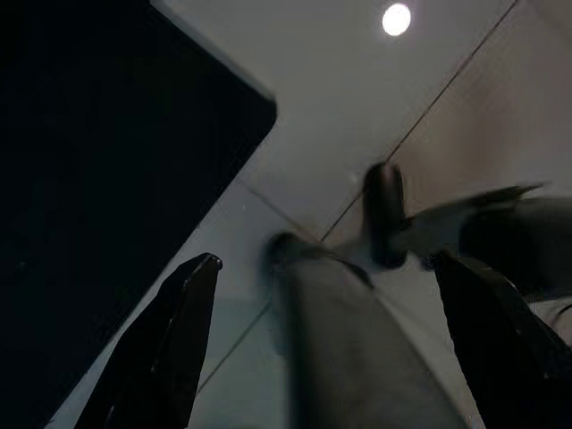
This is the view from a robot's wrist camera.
From the viewpoint of this photo, the surface at (361, 165) is 67.8 centimeters away.
The z-distance from the camera to the surface at (268, 142) is 64.4 centimeters.
From the lens, the surface at (263, 87) is about 63.1 centimeters away.
In this image, the surface at (373, 130) is behind the surface at (164, 303) by roughly 59.3 centimeters.
In this image, the depth of the surface at (247, 231) is roughly 65.5 centimeters.
Looking through the camera, the surface at (416, 143) is about 68.8 centimeters away.
